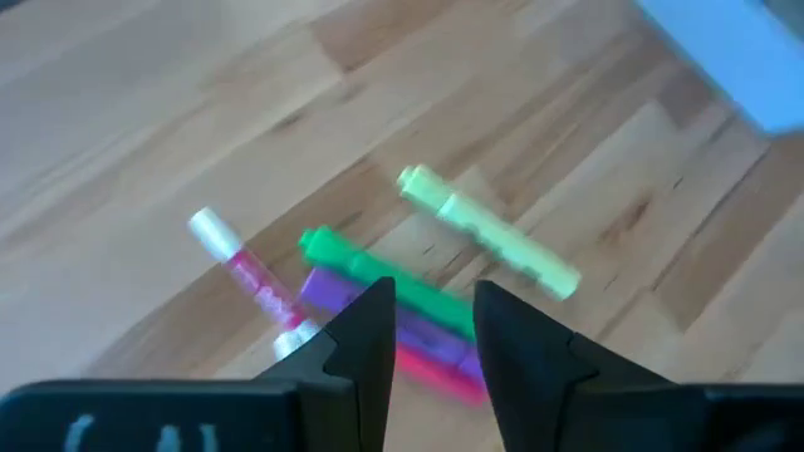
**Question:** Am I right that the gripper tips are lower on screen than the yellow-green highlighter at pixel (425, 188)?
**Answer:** Yes.

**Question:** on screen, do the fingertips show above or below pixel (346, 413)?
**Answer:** Above.

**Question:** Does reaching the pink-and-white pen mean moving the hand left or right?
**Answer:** Left.

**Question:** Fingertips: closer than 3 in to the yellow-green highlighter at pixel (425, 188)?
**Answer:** No.

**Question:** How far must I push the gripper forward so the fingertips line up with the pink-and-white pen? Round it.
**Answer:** 4 in.

